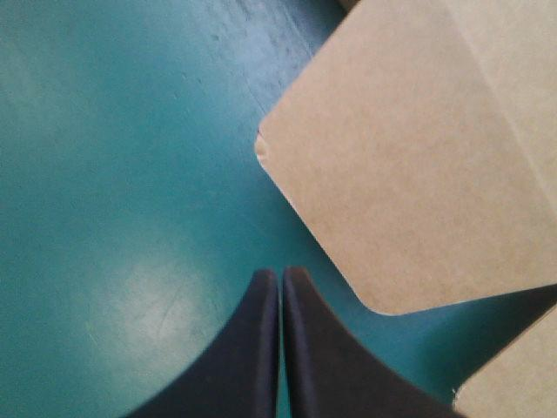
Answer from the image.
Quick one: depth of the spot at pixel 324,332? 8.3 centimetres
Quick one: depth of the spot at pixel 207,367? 7.2 centimetres
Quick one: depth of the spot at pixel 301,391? 6.6 centimetres
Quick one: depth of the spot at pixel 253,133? 24.8 centimetres
